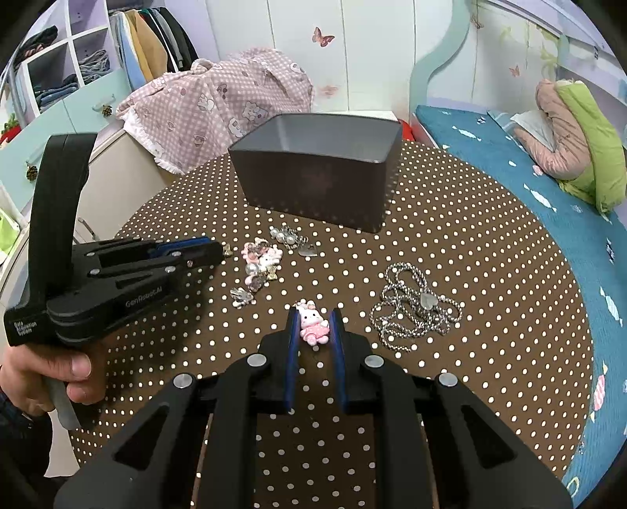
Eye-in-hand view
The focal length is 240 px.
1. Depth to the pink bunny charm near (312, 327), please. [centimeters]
Roughly 14.0 centimeters.
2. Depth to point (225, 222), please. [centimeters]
Roughly 23.8 centimeters.
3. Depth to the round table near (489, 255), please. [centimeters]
Roughly 17.0 centimeters.
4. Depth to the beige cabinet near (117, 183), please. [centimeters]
Roughly 68.8 centimeters.
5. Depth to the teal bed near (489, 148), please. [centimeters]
Roughly 81.2 centimeters.
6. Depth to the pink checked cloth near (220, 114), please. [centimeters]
Roughly 65.9 centimeters.
